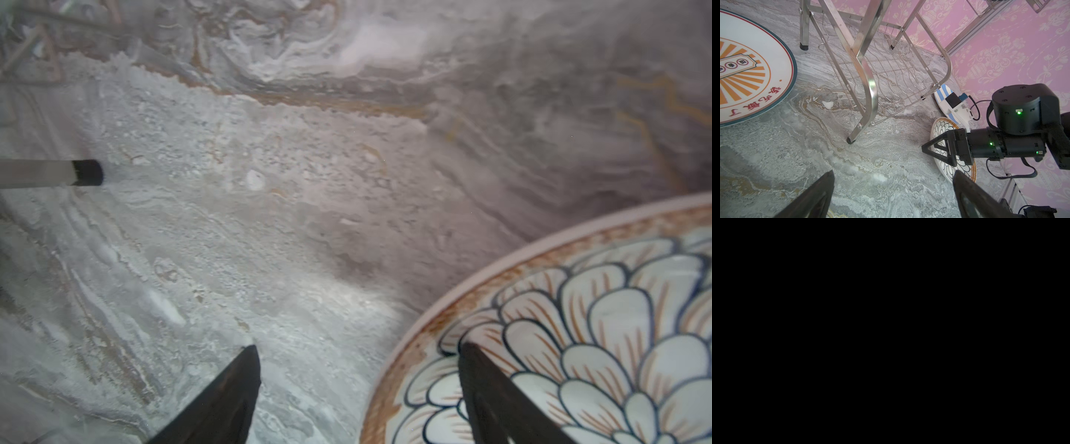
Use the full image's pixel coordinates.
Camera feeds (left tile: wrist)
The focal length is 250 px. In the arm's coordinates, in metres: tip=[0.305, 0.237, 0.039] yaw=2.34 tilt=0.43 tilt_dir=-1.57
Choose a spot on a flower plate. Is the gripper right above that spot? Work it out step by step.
Flower plate: pixel (579, 327)
Going straight down, the gripper lands at: (376, 319)
Offset right in the image: about 0.078 m
Offset up in the image: about 0.014 m (measured in the arm's xy plane; from this camera angle, the point appears below the landing spot)
Image right, in the arm's axes = (cos(yaw), sin(yaw)) = (cos(2.34), sin(2.34)) = (-0.696, 0.718)
Image up, in the arm's axes = (-sin(yaw), cos(yaw)) = (-0.718, -0.696)
Move = offset right * image right + offset up * image up = 0.078 * (-0.696, 0.718) + 0.014 * (-0.718, -0.696) = (-0.064, 0.046) m
Target = tip + move = (0.305, 0.237) + (-0.064, 0.046) = (0.241, 0.283) m
Distance to move = sqrt((-0.064)^2 + 0.046^2) = 0.079 m
Lined up (within 0.02 m)? 0.079 >= 0.02, so no
